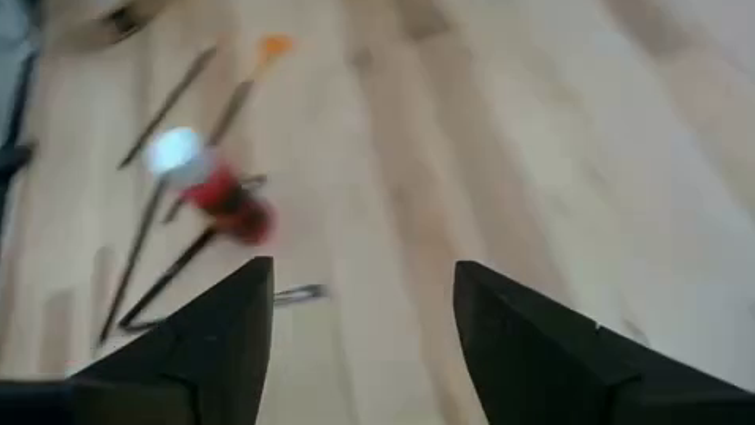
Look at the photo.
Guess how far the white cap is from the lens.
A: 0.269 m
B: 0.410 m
A
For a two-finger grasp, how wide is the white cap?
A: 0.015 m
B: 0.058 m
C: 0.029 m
C
